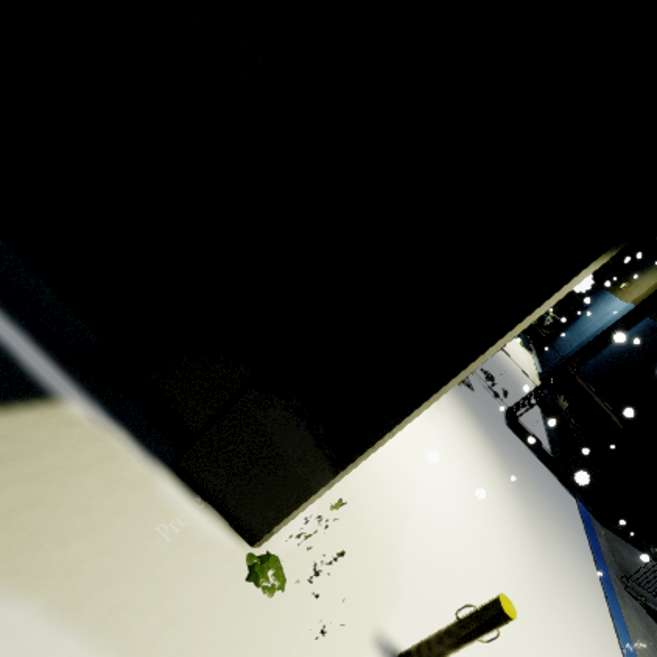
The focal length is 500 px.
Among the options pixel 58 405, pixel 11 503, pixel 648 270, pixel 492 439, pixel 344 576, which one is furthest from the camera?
pixel 648 270

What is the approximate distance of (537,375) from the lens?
74.8 ft

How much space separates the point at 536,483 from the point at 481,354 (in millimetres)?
9485

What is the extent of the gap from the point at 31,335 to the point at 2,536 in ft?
5.51

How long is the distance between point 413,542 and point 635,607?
766cm

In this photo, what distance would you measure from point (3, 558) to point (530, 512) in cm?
909

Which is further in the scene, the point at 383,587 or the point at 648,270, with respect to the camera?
the point at 648,270

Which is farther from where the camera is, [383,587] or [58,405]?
[383,587]

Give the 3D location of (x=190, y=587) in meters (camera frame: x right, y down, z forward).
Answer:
(-0.93, 1.78, 3.31)

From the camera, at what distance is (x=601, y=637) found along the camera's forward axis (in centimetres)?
753

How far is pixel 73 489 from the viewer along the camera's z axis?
3309 mm

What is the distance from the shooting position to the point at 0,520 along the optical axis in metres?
2.90

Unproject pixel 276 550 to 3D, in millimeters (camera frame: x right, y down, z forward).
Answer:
(-425, 1884, 4058)

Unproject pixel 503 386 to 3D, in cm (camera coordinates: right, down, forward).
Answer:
(576, 197, 1567)

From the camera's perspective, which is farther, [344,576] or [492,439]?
[492,439]

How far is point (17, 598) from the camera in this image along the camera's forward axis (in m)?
2.65

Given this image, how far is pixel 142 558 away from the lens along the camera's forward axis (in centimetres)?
326

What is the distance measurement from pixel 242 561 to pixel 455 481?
16.5 ft

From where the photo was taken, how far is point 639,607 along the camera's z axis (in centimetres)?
978

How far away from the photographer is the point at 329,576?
422 centimetres

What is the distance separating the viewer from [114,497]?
346cm

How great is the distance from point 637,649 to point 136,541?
9.59m

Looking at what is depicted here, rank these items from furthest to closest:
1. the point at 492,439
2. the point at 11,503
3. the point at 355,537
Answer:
the point at 492,439
the point at 355,537
the point at 11,503
